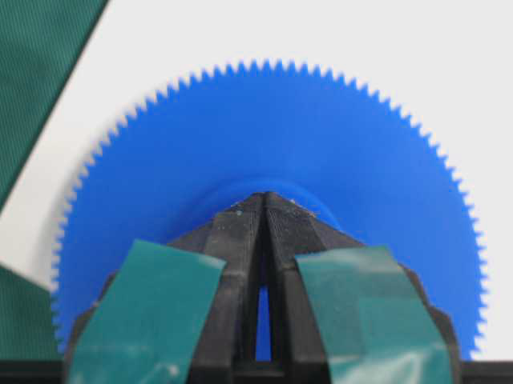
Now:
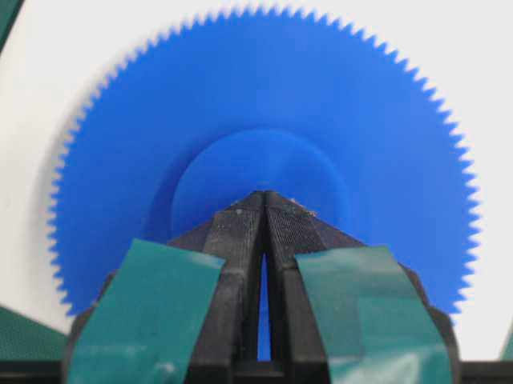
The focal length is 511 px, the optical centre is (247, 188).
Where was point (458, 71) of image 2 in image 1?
out of view
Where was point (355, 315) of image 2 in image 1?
on the gripper
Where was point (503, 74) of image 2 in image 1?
out of view
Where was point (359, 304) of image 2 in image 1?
on the gripper
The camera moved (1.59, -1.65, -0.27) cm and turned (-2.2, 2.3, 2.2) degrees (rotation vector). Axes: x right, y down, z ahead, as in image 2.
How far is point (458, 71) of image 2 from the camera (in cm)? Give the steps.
Same point in image 1: out of view, so can't triangulate
Depth by eye ≈ 21.4 cm
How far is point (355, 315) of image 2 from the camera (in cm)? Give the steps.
Same point in image 1: it moves with the camera, so can't triangulate
Depth by eye ≈ 7.3 cm
